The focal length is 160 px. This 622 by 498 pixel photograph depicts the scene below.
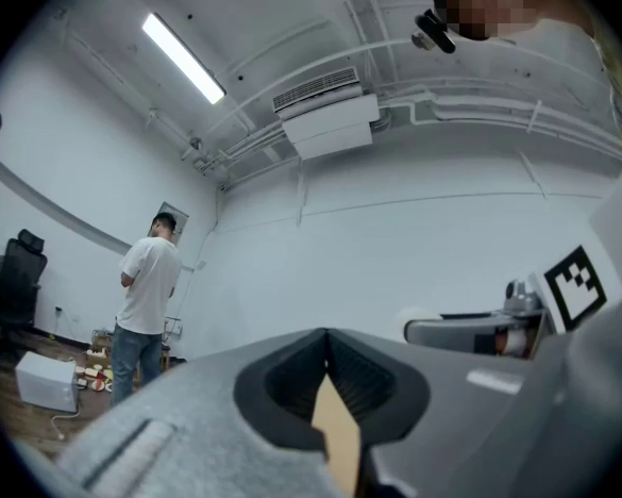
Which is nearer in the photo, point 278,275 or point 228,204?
point 278,275

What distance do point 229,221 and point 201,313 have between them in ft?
4.166

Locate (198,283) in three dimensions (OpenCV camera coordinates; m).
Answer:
(-1.541, 0.467, 1.923)

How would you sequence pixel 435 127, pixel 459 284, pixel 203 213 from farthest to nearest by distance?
pixel 203 213, pixel 435 127, pixel 459 284

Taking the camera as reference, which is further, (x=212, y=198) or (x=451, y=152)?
(x=212, y=198)

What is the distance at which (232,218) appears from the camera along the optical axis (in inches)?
83.85

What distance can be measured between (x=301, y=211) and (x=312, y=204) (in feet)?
0.418

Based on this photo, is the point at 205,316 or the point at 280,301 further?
the point at 205,316

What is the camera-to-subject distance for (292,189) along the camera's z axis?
1.824m

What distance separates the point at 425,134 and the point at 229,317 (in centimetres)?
296.9

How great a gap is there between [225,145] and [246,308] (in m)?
2.117

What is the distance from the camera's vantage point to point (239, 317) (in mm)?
1441

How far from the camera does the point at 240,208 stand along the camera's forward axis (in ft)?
7.028

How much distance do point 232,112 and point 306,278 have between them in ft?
5.949

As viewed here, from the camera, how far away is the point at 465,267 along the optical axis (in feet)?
2.764

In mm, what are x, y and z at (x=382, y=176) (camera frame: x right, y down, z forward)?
(688, -713, 1403)

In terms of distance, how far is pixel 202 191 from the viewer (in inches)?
83.74

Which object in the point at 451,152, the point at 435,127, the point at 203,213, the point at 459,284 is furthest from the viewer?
the point at 203,213

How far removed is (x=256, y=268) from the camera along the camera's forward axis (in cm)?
158.3

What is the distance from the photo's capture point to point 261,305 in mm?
1397

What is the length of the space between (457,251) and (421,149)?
3.789 feet

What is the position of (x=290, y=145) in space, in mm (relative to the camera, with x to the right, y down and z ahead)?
(-278, -1390, 1932)

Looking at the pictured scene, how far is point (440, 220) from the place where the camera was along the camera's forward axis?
3.372ft
